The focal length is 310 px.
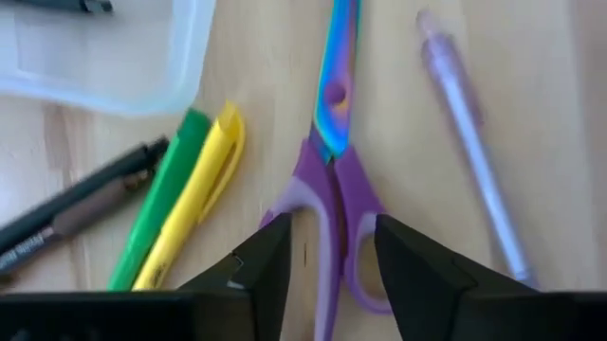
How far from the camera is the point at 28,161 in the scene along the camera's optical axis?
143mm

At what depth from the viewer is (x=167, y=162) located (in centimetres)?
13.0

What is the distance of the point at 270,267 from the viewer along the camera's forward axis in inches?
2.74

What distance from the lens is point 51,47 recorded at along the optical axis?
14.4cm

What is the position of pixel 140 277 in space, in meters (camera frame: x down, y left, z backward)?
(0.044, 0.071, -0.130)

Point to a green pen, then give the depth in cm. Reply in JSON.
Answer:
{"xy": [161, 205], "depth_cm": 13.0}

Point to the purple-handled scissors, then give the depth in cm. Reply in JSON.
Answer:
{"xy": [332, 180], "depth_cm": 13.2}

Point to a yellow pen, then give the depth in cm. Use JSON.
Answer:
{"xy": [194, 193], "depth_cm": 13.0}

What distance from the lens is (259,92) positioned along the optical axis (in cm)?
14.3

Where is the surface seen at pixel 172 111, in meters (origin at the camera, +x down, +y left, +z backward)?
(-0.029, 0.063, -0.143)

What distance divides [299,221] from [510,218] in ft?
0.32

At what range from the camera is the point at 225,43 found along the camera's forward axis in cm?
14.4

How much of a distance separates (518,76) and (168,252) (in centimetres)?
17.7

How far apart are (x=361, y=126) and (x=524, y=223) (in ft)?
0.28

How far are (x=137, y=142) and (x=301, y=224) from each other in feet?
0.28

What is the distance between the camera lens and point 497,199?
139 mm

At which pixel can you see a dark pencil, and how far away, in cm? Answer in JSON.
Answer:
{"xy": [76, 213], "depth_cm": 13.1}

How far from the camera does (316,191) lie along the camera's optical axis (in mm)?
131
